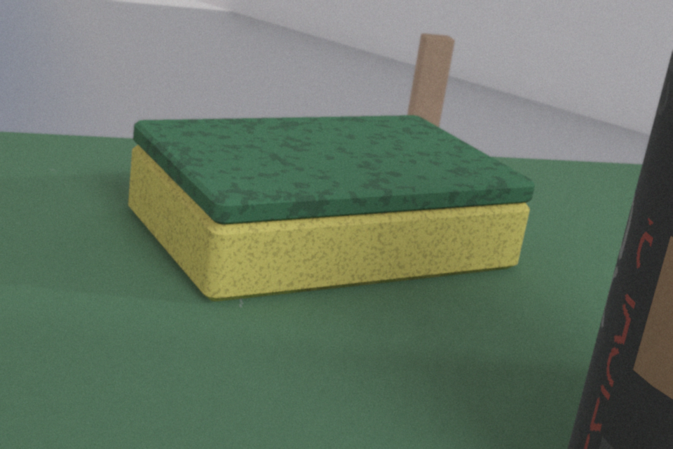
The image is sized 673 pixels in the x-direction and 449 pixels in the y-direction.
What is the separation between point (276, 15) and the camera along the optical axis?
4492 millimetres

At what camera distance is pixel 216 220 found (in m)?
0.232

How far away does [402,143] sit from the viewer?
29.0 centimetres

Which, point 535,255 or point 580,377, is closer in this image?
point 580,377

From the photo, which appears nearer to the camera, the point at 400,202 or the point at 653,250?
the point at 653,250

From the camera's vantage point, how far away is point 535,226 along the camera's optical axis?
0.318 metres

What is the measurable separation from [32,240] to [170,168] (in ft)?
0.130

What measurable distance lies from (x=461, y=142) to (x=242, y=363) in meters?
0.113

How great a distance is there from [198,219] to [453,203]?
6.6 cm

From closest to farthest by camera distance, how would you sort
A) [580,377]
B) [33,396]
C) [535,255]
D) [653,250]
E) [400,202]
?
[653,250] < [33,396] < [580,377] < [400,202] < [535,255]

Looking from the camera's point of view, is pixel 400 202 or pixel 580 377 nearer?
pixel 580 377

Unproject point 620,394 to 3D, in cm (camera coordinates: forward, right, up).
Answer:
(16.4, 4.5, -2.7)

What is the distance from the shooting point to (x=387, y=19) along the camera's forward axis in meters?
4.161

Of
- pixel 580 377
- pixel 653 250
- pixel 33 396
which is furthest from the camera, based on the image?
pixel 580 377

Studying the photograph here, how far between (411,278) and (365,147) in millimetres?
40

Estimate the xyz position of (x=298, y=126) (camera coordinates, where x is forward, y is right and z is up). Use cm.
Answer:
(29.1, -1.1, 2.8)

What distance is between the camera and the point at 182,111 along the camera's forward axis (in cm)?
310.5

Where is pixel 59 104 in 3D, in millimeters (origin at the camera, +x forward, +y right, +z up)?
(2993, -802, 346)

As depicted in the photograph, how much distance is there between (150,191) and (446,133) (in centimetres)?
9.1

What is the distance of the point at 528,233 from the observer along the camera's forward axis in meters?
0.312

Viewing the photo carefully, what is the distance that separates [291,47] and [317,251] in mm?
3946

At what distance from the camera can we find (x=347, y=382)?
0.216 m

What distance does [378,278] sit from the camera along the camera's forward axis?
0.260 metres
